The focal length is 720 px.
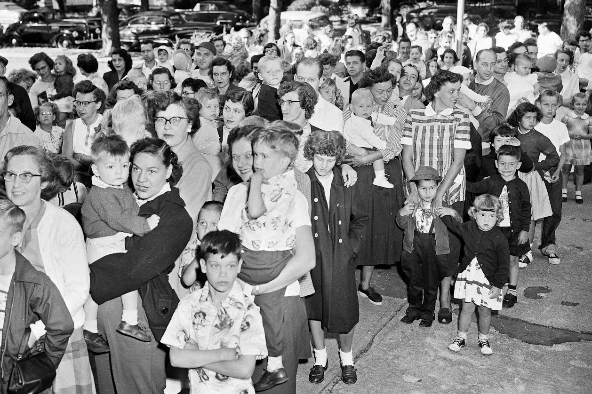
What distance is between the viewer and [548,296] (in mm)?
6588

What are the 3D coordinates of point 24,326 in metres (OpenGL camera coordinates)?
(-1.29, -0.61, -3.39)

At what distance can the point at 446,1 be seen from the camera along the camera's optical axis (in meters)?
45.8

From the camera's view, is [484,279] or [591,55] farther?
[591,55]

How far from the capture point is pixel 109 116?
209 inches

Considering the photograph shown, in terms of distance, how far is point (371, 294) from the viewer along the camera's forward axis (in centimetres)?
649

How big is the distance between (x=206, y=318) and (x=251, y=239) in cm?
54

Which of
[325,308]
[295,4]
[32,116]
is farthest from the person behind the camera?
[295,4]

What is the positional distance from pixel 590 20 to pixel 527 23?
13.0 ft

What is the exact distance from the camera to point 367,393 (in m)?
4.89

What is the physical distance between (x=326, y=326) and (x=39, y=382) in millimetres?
2019

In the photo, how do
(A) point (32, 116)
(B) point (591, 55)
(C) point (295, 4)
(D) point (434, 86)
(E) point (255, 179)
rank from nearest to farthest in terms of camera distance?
(E) point (255, 179)
(D) point (434, 86)
(A) point (32, 116)
(B) point (591, 55)
(C) point (295, 4)

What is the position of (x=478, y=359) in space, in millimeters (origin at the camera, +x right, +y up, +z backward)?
(1359, -1212, -5380)

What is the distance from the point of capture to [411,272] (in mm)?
5977

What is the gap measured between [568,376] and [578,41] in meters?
12.5

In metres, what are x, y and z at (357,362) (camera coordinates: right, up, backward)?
(0.46, -1.22, -5.33)

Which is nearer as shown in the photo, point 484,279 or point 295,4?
point 484,279

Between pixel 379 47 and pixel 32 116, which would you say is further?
pixel 379 47

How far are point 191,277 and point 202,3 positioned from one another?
3645cm

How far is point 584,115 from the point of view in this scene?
9388mm

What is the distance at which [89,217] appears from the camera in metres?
3.90

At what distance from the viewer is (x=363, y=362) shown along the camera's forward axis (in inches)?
210

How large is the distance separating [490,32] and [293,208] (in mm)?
26100
